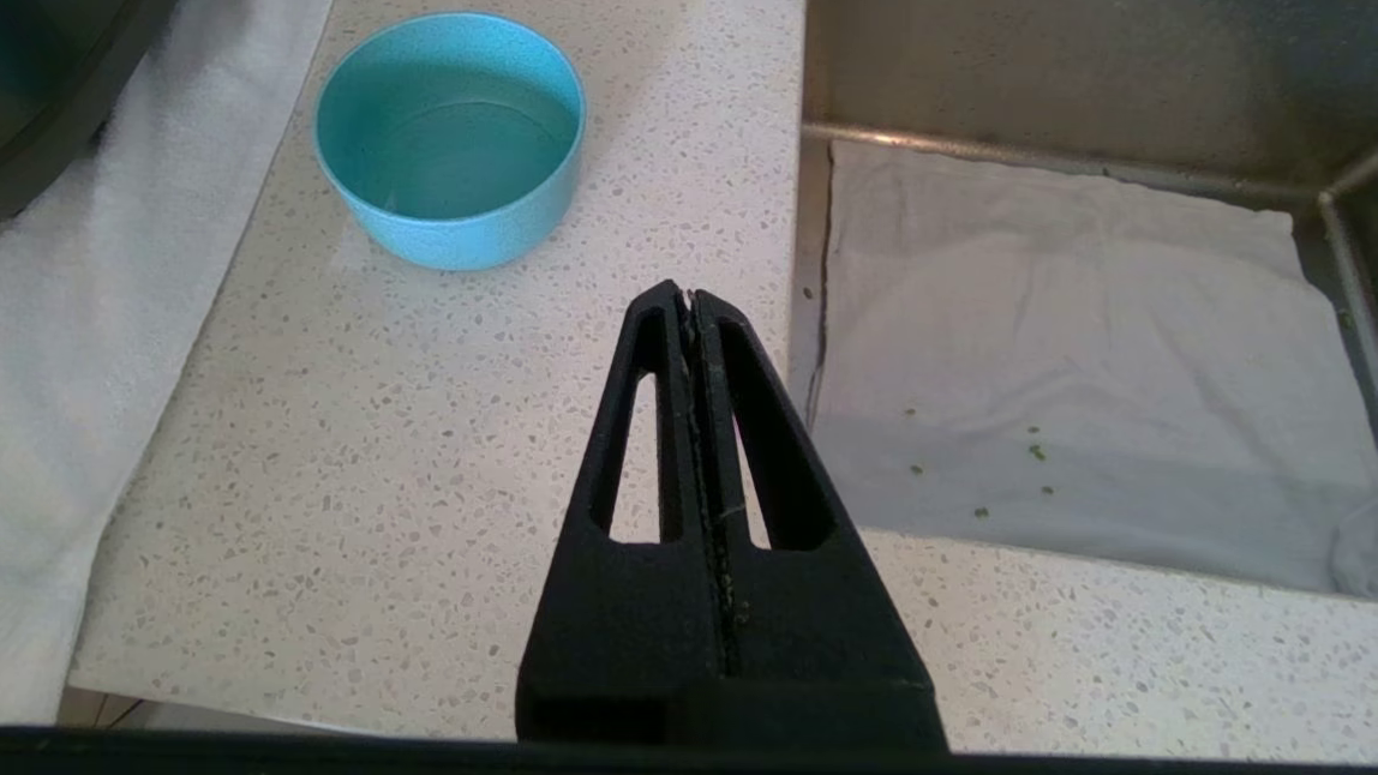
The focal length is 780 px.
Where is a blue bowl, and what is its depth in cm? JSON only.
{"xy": [449, 139], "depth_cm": 35.3}
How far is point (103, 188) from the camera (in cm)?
34.9
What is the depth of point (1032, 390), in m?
0.528
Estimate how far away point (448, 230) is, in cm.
29.6
